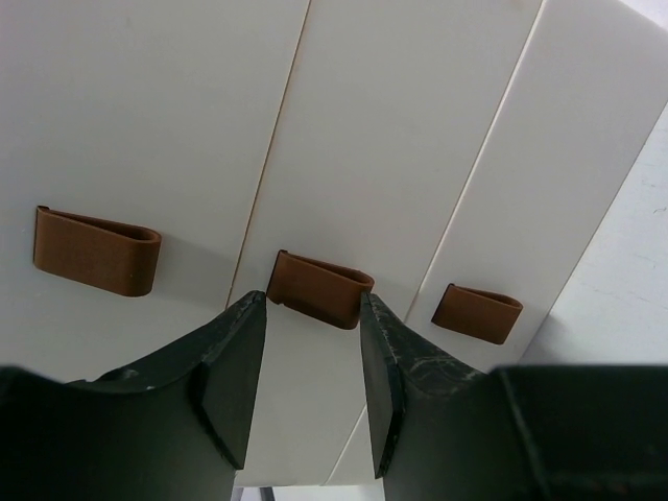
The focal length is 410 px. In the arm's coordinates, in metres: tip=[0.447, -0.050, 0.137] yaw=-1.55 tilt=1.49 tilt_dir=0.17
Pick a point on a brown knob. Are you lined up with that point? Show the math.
Brown knob: pixel (319, 288)
Where the gripper would land if it went straight down: (311, 300)
Error right in the image: about 0.003 m
Error up in the image: about 0.005 m
Image right, in the arm's axes = (cos(yaw), sin(yaw)) = (cos(-1.55), sin(-1.55)) = (0.021, -1.000)
Image up, in the arm's axes = (-sin(yaw), cos(yaw)) = (1.000, 0.021)
Move = error right * image right + error up * image up = 0.003 * (0.021, -1.000) + 0.005 * (1.000, 0.021) = (0.005, -0.003) m
Goal = tip + move = (0.447, -0.050) + (0.005, -0.003) = (0.452, -0.053) m
Length of the move = sqrt(0.005^2 + (-0.003)^2) = 0.006 m
Lined up (within 0.02 m)? 0.006 < 0.02, so yes
